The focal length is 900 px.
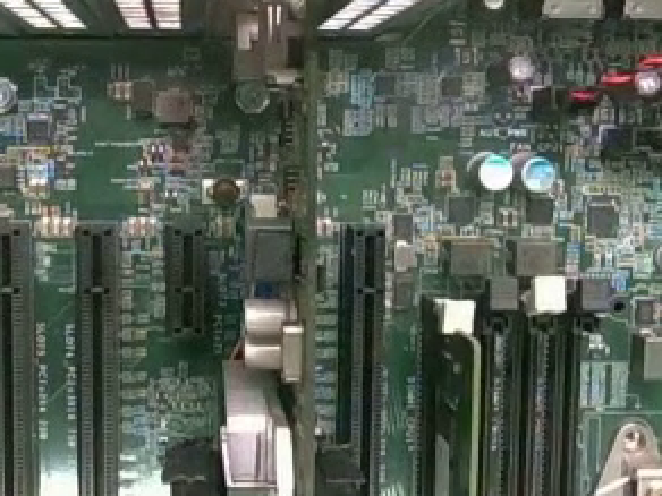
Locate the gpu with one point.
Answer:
(257, 397)

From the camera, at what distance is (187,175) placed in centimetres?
20.5

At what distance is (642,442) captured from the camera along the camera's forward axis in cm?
23.0

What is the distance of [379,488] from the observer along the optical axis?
0.713 feet

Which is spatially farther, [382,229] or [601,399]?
[601,399]

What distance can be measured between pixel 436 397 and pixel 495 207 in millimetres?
47

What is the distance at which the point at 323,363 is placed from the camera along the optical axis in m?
0.215

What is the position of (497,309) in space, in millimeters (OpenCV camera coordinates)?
(35, 13, 201)

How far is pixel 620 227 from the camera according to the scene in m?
0.223

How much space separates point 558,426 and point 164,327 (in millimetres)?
96

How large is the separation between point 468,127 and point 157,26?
78 mm

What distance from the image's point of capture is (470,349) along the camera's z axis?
0.625 feet

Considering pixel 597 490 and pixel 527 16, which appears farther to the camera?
pixel 597 490

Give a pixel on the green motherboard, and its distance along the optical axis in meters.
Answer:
[114, 159], 0.202 meters

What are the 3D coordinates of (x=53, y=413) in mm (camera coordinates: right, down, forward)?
(-65, 39, 206)

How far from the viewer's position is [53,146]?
19.9cm

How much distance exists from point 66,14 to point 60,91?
0.039 metres

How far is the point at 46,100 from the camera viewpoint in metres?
0.198

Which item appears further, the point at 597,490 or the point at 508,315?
the point at 597,490
